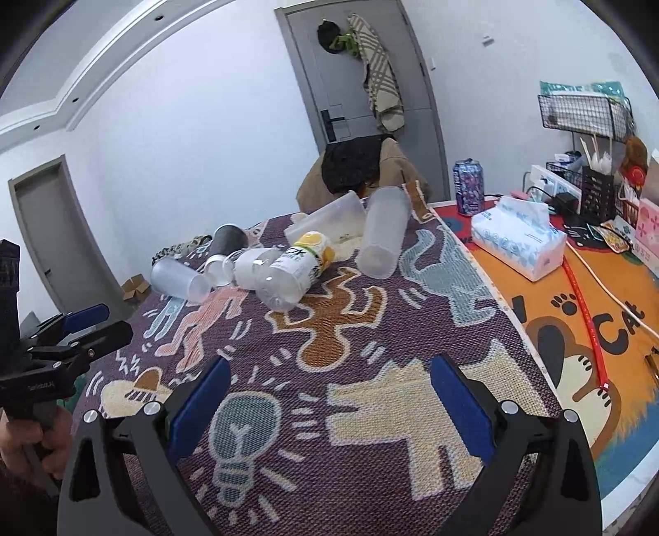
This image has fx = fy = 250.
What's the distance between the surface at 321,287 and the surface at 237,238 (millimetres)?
251mm

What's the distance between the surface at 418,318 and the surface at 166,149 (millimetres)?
2164mm

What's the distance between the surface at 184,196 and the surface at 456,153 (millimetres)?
2044mm

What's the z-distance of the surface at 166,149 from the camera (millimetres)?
1504mm

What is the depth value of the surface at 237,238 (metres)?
0.509m

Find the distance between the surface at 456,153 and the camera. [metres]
1.336m

